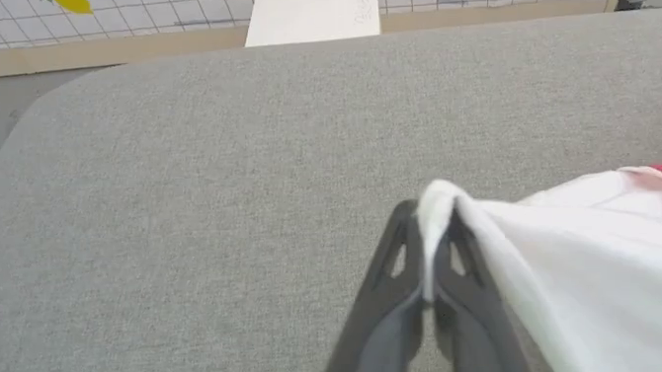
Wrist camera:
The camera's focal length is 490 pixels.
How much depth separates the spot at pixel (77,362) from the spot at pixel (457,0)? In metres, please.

Approx. 0.626 meters

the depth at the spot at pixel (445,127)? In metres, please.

Approx. 0.331 meters

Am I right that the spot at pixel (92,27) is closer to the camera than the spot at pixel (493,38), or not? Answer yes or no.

No

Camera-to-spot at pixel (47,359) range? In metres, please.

Approx. 0.290 meters

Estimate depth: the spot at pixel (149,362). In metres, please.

Approx. 0.274 meters

